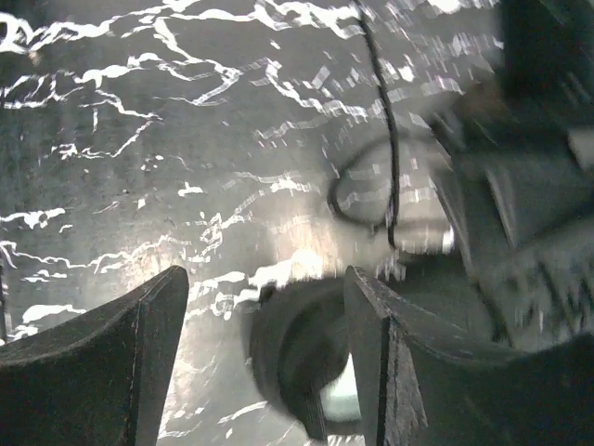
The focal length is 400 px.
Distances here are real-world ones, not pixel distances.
What's the as-the-crow-flies distance from pixel (394, 181) to pixel (304, 352)? -> 15.7cm.
What's the camera depth reading for pixel (394, 181)? -> 30.2cm.
Looking at this photo, what's the depth of pixel (261, 73)? -> 29.7cm.
I want to know how far pixel (12, 108) is from the camera. -> 27.3cm.
Give the depth of pixel (262, 258) relative to the camera. -> 28.5cm.
